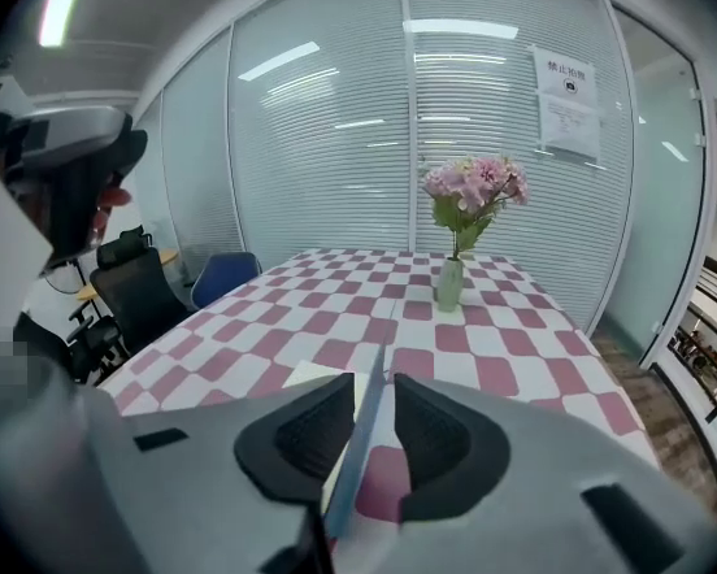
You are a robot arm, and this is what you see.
When the spot at 247,366 and the spot at 312,182 are compared by camera distance, the farther is the spot at 312,182.
The camera sees the spot at 240,156 at a depth of 37.3 inches.
From the viewpoint of this photo, the spot at 534,355 is 10.6 inches away.
